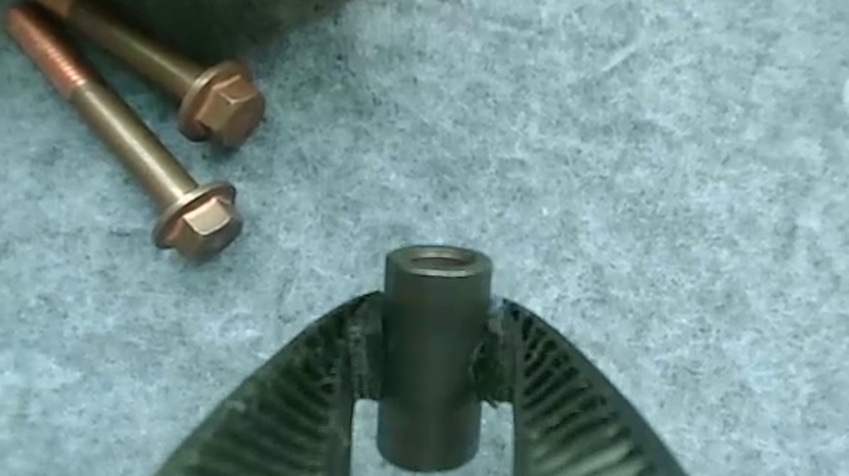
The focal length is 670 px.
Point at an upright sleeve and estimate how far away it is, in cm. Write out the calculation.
Location: (434, 365)
Opposite edges: (425, 470), (441, 246)
Apparent size = √((441 - 425)² + (470 - 246)²) = 225 px
True size ≈ 3.8 cm
Depth = focal length × true size / apparent size = 670 × 3.8 / 225 = 11.3 cm
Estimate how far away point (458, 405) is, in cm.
11.2
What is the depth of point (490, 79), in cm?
15.8
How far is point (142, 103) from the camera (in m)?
0.161
